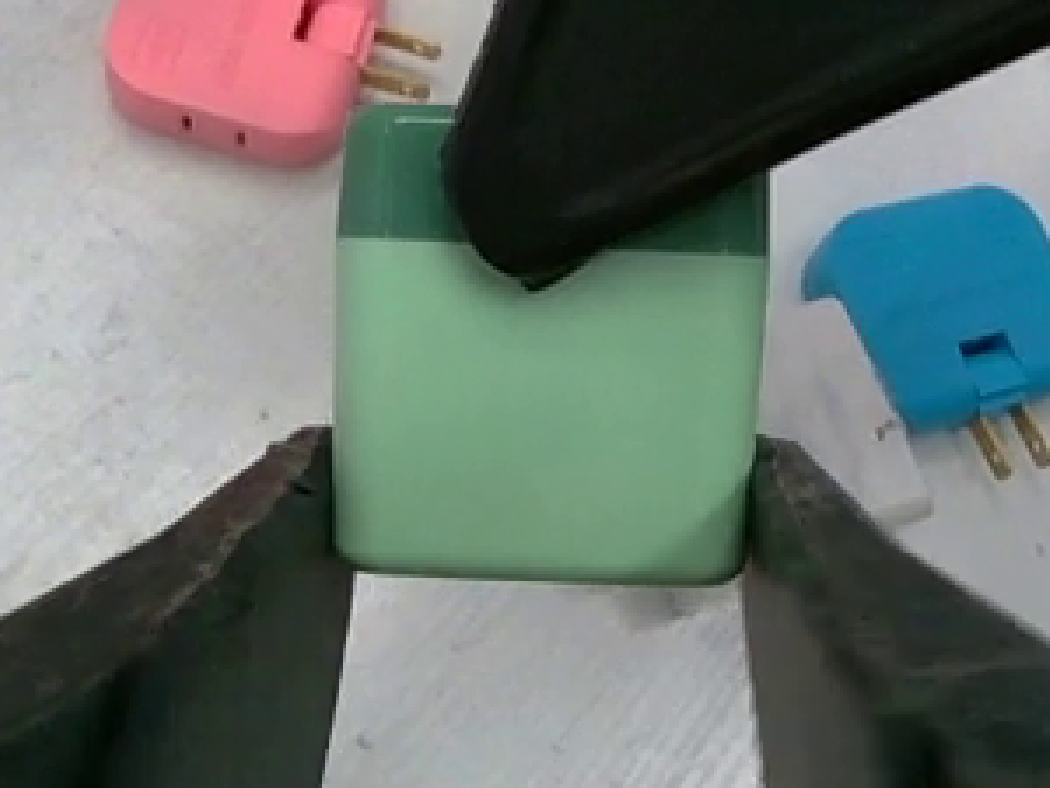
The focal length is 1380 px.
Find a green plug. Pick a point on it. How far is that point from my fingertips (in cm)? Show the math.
Where the fingertips would meet: at (547, 468), depth ~ 14.9 cm
Green plug: at (558, 432), depth ~ 13.1 cm
Forward = object depth - fingertip depth = 13.1 - 14.9 = -1.8 cm
Right of the fingertips ~ 0.2 cm
Down from the fingertips ~ -0.5 cm
Distance = sqrt(forward**2 + right**2 + down**2) = sqrt((-1.8)**2 + 0.2**2 + (-0.5)**2) = 1.9 cm
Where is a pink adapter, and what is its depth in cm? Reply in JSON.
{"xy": [246, 29], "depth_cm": 31.7}
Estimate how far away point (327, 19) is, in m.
0.325
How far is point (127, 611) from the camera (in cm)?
9.3
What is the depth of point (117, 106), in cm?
31.6
